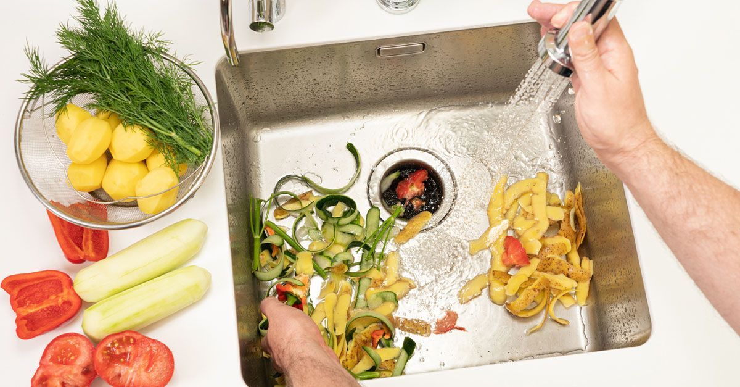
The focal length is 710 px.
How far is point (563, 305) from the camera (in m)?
0.973
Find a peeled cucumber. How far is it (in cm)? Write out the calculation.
Location: (140, 260)
Endpoints: (77, 293), (207, 228)
Apparent size = sqrt((207 - 77)^2 + (293 - 228)^2) = 145 px
Physical size ≈ 16.1 cm
Depth = focal length * physical size / apparent size = 710 * 16.1 / 145 = 78.8 cm
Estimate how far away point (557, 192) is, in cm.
103.0
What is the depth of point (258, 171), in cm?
103.7
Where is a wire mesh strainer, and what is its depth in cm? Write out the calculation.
Location: (56, 162)
Endpoints: (19, 166), (211, 164)
Apparent size = sqrt((211 - 19)^2 + (166 - 164)^2) = 192 px
Physical size ≈ 21.4 cm
Depth = focal length * physical size / apparent size = 710 * 21.4 / 192 = 79.1 cm
